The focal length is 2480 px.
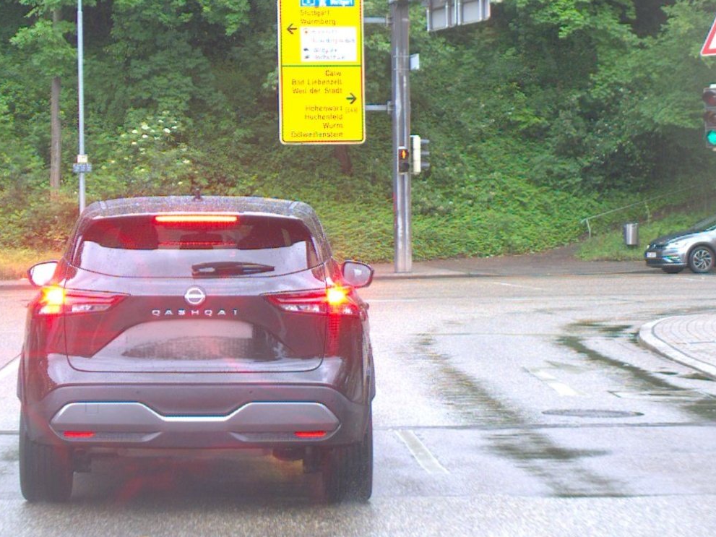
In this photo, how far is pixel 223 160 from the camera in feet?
205

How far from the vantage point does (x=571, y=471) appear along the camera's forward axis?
585 inches

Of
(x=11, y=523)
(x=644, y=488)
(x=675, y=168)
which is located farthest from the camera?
(x=675, y=168)

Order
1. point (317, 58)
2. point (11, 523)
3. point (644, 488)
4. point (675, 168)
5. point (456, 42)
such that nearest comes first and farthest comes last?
1. point (11, 523)
2. point (644, 488)
3. point (317, 58)
4. point (456, 42)
5. point (675, 168)

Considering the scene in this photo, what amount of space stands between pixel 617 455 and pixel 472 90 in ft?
164

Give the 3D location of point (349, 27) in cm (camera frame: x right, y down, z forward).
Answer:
(-21, -549, 5666)

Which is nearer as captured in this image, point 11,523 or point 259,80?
point 11,523

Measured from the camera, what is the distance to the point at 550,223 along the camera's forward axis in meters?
63.6

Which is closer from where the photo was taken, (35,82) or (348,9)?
(348,9)

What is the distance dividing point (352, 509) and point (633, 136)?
2124 inches

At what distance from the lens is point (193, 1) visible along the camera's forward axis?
2405 inches

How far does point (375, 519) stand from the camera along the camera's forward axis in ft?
40.9

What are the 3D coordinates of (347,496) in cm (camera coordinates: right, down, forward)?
(-5, 109, 1197)

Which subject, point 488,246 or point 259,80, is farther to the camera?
point 259,80

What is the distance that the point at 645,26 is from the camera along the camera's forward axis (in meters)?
65.0

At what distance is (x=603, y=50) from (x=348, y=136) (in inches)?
615

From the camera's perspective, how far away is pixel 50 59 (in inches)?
2743

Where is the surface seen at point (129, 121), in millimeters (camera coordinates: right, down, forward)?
(-5841, -3732, 63154)

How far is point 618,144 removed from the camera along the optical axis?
65.3 metres

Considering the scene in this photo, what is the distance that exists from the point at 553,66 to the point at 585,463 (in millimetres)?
53493

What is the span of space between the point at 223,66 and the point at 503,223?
811 centimetres

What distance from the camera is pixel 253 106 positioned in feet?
215

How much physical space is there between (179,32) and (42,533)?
53152 millimetres
